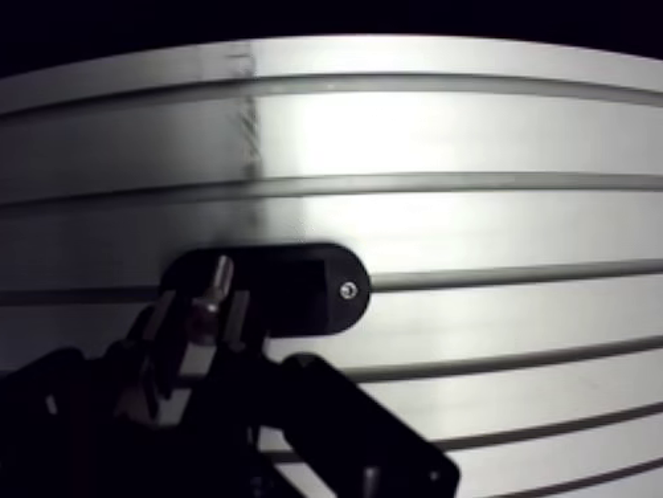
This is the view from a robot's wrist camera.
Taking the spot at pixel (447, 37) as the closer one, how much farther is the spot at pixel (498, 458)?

45 millimeters

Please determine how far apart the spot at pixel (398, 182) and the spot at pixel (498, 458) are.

177 millimeters

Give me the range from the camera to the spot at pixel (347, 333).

259 millimeters

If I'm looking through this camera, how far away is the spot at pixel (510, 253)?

256 millimeters

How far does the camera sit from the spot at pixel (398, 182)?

251 millimeters

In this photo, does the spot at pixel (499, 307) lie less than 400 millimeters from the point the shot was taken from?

yes

